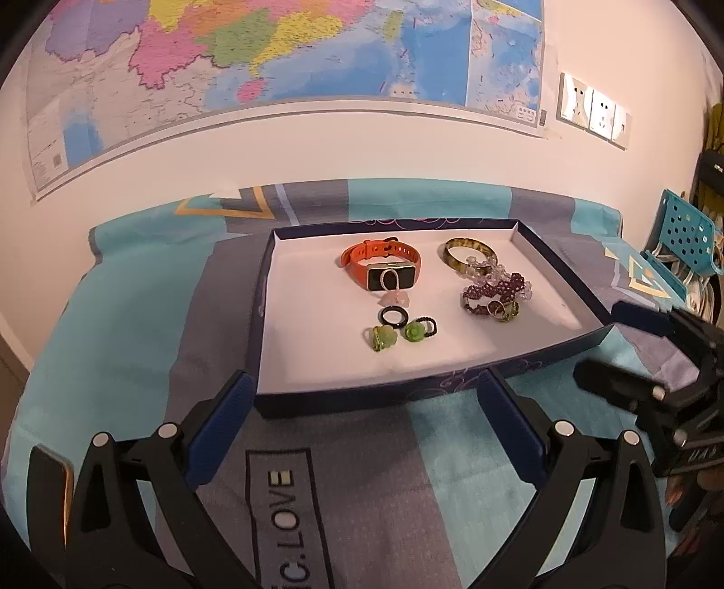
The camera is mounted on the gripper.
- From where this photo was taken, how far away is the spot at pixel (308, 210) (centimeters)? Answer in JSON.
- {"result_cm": 34.7}
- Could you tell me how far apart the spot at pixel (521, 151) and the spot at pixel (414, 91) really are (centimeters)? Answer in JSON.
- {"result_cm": 19.6}
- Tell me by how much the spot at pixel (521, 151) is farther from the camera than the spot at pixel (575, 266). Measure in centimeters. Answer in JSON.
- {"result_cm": 5.7}
